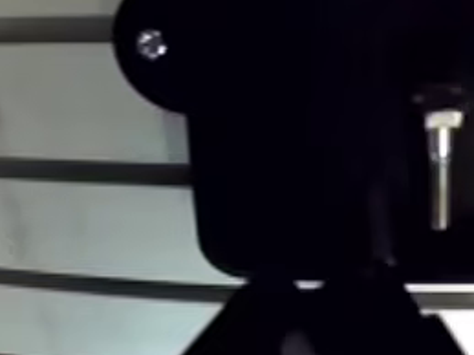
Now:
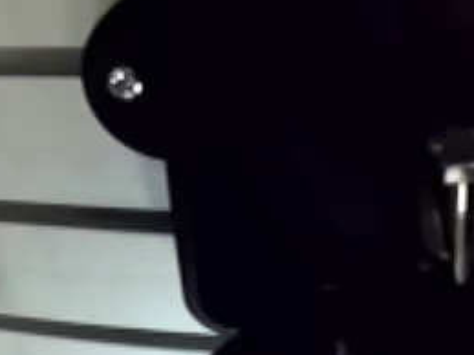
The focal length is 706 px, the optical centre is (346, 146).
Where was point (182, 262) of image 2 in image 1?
[198, 215]
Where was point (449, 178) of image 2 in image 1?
[429, 124]
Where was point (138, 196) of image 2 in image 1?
[159, 151]
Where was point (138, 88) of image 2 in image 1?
[162, 49]
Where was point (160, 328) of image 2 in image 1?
[174, 279]
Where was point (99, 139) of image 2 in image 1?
[126, 98]
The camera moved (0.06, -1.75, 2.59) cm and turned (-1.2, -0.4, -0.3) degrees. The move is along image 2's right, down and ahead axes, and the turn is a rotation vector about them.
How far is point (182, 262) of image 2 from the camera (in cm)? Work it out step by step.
Same point in image 1: (198, 215)
Lens distortion: too large to triangulate
Estimated depth ≈ 18.0 cm
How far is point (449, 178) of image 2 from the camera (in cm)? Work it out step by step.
Same point in image 1: (429, 124)
Lens distortion: small
Without the rotation = (429, 124) rotated by (1.2, 0.4, 0.3) degrees = (434, 110)
Parallax in y = 110 − 178 = -68 px
Pixels from centre = 110 − 146 = -36 px
Depth = (focal length × move down − pixels from centre × move ahead) ÷ parallax = (706 × (-1.75) − (-36) × 2.59) ÷ (-68) = (-1235.5 − (-93.24)) ÷ (-68) = -1142.26 ÷ (-68) = 16.8 cm
